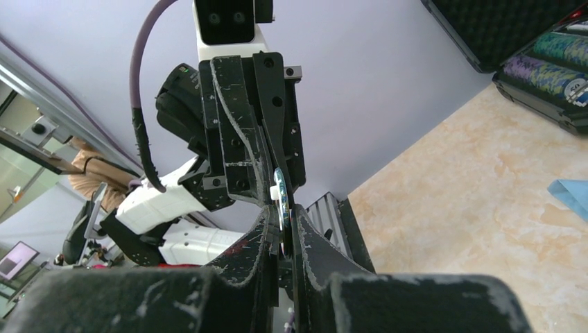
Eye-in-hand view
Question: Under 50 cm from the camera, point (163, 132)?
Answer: no

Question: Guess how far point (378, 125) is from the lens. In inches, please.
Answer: 28 in

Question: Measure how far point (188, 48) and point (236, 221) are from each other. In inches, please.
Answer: 17 in

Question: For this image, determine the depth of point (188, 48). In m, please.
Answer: 0.61 m

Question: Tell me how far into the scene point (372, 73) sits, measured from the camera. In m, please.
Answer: 0.65 m

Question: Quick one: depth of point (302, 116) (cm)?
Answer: 69 cm

